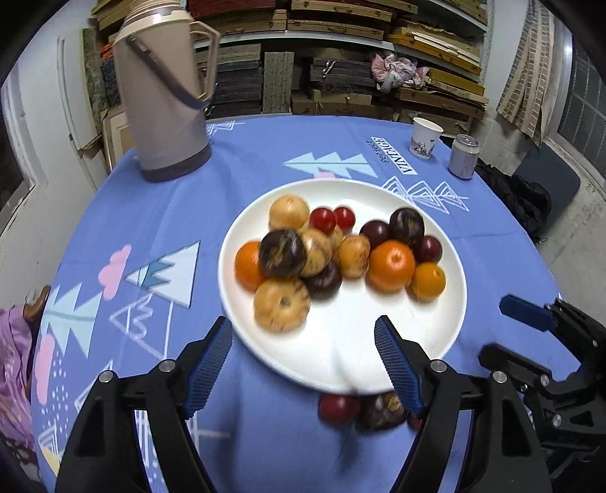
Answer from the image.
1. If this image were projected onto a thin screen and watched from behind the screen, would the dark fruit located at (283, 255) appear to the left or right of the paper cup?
right
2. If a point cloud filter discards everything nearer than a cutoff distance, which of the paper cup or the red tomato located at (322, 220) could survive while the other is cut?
the paper cup
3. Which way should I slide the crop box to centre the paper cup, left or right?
right
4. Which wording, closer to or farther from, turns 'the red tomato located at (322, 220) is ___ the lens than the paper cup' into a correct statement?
closer to
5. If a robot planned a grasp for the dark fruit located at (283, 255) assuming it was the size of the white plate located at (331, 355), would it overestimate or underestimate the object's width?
overestimate
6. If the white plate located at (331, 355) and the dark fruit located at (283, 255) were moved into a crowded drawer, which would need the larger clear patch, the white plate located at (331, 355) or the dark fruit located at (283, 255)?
the white plate
